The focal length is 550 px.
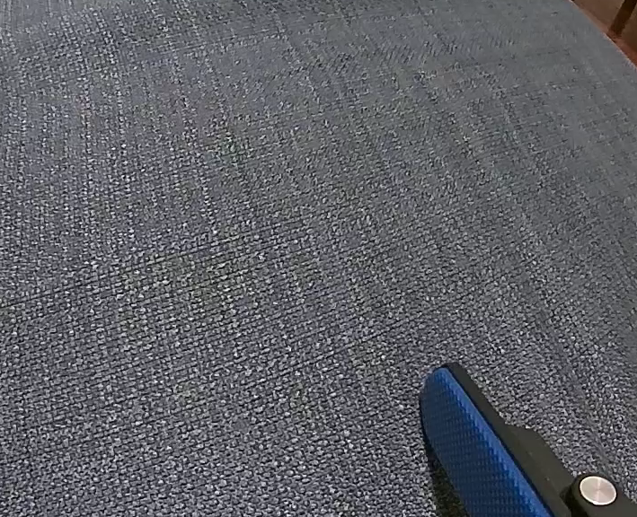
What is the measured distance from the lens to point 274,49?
0.582 ft

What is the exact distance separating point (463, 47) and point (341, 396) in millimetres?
145

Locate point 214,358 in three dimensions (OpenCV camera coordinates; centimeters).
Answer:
(-2.2, 2.2, 11.8)

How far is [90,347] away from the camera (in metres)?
0.113

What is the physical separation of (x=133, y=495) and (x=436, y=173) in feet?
0.383

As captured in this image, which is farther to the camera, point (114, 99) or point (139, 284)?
point (114, 99)

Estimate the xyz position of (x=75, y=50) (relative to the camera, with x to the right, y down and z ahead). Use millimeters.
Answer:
(-82, -72, 166)

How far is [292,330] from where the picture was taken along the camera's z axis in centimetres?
12.5

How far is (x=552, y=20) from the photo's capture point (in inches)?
8.89

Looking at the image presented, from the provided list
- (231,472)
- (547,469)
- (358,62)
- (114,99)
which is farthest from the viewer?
(358,62)

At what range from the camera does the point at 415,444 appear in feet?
0.377

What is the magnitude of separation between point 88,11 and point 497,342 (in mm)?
180

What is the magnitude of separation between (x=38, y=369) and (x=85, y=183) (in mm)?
54

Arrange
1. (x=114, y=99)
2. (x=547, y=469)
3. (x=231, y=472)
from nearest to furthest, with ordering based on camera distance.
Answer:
(x=547, y=469), (x=231, y=472), (x=114, y=99)

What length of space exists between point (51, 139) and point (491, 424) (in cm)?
13.5

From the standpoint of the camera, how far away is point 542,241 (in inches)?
5.95

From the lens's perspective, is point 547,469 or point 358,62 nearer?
point 547,469

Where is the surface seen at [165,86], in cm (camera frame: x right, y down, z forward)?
(-4.6, -5.4, 16.1)

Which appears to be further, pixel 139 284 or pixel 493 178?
pixel 493 178

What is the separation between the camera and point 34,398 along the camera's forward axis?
0.342ft

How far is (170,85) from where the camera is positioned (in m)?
0.162

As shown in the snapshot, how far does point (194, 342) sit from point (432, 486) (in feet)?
0.203

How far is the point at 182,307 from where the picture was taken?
0.403 feet
